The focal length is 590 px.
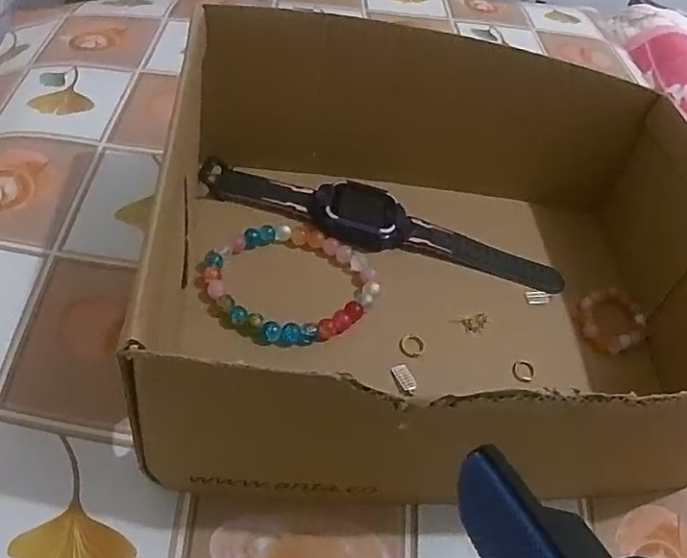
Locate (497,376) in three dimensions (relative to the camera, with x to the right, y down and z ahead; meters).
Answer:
(0.083, 0.051, 0.304)

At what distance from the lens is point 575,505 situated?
0.872 ft

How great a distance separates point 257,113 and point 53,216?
5.29 inches

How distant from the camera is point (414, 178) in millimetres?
382

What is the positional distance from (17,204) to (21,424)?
0.145 m

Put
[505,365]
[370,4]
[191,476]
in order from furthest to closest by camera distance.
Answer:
[370,4] → [505,365] → [191,476]

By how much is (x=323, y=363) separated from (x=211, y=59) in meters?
0.176

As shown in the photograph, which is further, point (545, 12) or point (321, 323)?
point (545, 12)

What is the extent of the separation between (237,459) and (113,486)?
0.069 meters

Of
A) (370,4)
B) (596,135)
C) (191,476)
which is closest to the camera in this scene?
(191,476)

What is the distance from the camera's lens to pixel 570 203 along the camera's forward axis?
1.329 feet

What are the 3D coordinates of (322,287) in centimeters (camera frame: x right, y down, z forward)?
(-1.1, 0.5, 31.5)

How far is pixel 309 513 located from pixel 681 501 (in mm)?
215

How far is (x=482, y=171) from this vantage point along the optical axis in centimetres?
38.1

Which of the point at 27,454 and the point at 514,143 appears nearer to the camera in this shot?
the point at 27,454

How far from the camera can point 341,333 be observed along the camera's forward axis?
298 millimetres

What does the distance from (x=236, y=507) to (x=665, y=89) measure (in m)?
0.650

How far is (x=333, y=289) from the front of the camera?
0.315 meters

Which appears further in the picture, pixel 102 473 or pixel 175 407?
pixel 102 473

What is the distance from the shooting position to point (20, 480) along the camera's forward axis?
213 mm

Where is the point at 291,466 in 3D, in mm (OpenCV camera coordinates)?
(-17, 67, 202)

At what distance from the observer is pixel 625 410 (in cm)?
18.3

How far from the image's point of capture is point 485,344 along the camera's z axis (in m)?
0.316
